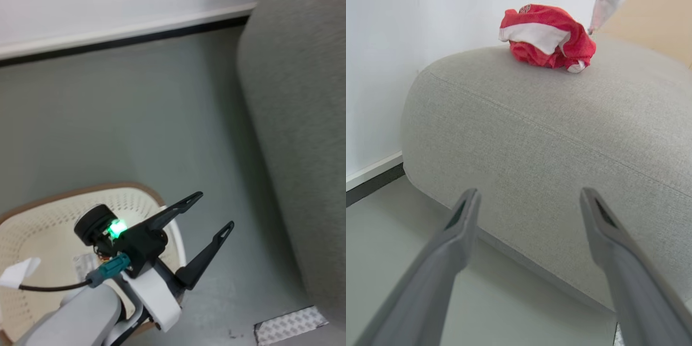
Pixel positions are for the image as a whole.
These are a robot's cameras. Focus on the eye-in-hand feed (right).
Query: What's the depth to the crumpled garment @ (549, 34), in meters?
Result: 0.35 m.
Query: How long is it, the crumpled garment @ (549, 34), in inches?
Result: 6 in.
